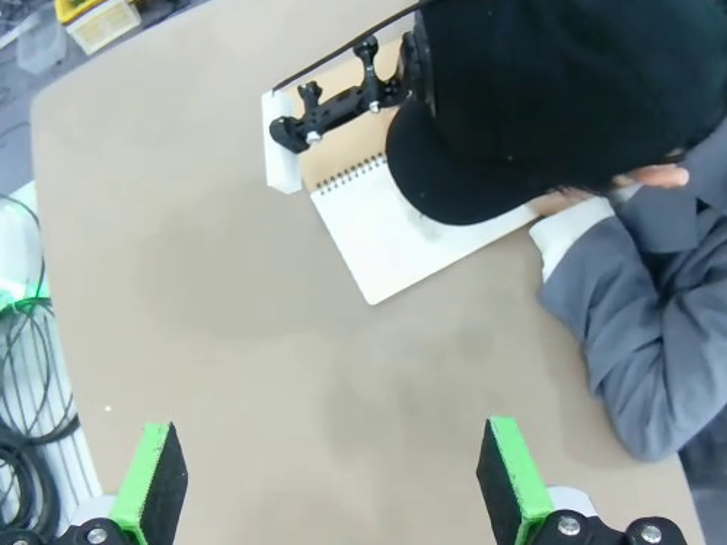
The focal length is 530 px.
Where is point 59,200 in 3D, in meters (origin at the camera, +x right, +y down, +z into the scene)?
(-0.392, -0.098, 0.603)

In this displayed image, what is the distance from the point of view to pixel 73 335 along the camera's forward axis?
55.3cm

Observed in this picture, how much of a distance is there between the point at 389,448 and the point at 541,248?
252 millimetres

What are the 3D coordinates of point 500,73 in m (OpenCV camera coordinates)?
(0.065, -0.096, 0.236)

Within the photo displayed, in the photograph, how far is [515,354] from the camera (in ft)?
1.655

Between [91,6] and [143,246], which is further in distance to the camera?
[91,6]

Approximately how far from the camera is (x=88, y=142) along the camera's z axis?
2.038ft

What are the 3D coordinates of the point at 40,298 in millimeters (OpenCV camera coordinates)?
(-496, 32, 708)

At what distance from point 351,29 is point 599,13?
485 mm

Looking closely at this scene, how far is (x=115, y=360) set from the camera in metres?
0.541

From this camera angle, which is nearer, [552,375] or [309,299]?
[552,375]

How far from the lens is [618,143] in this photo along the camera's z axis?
0.236 metres

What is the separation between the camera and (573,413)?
48.4 cm

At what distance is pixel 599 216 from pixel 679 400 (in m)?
0.200

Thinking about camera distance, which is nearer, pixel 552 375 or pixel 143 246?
pixel 552 375

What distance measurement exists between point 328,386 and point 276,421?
0.210 ft

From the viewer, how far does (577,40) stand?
0.206 metres

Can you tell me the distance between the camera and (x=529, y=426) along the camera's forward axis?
485 mm

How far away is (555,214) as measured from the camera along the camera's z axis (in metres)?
0.517

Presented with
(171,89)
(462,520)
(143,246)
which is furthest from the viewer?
(171,89)

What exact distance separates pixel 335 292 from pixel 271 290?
67 millimetres

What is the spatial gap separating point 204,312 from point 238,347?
5.4 centimetres

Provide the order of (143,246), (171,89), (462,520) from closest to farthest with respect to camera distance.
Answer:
(462,520)
(143,246)
(171,89)
